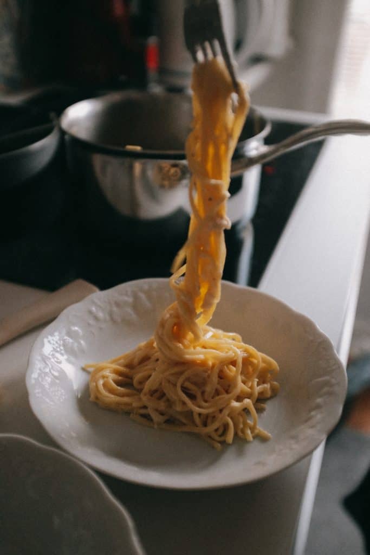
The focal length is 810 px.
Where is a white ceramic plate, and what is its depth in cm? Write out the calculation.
Position in the image: (177, 449)
Opposite edges: (26, 380), (344, 396)
Size in the image = sqrt((344 - 26)^2 + (396 - 380)^2) = 318 px
Actual size: about 23.4 cm
Distance from the camera = focal length * actual size / size in the image = 810 * 23.4 / 318 = 59.6 cm
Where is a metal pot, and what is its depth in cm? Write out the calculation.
Position in the image: (150, 162)
Opposite edges: (67, 144), (258, 170)
Size in the image = sqrt((258 - 67)^2 + (170 - 144)^2) = 193 px
Actual size: about 18.3 cm
Distance from the camera = focal length * actual size / size in the image = 810 * 18.3 / 193 = 76.8 cm
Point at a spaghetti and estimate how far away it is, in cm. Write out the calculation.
Position in the image: (182, 333)
Opposite edges: (185, 430), (221, 61)
Size in the image = sqrt((221 - 185)^2 + (430 - 61)^2) = 371 px
Actual size: about 27.8 cm
Distance from the camera = focal length * actual size / size in the image = 810 * 27.8 / 371 = 60.7 cm
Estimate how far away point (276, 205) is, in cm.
92.7
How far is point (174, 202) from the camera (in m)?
0.75
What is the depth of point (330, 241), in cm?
84.4
